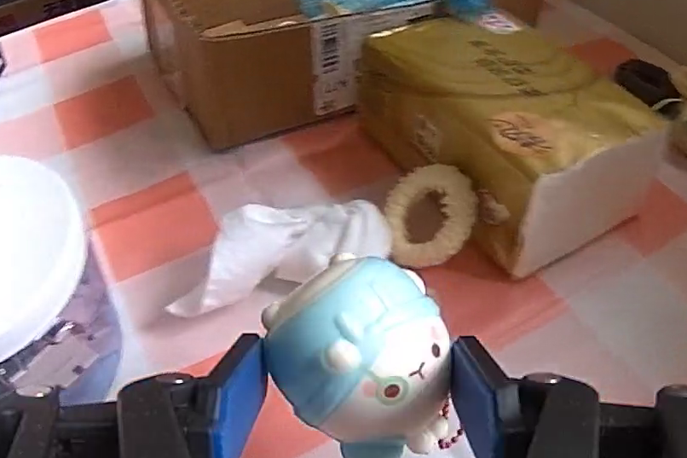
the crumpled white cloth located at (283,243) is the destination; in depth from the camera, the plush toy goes farther
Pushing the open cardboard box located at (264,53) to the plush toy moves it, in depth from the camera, closer
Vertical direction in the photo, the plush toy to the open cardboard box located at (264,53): up.
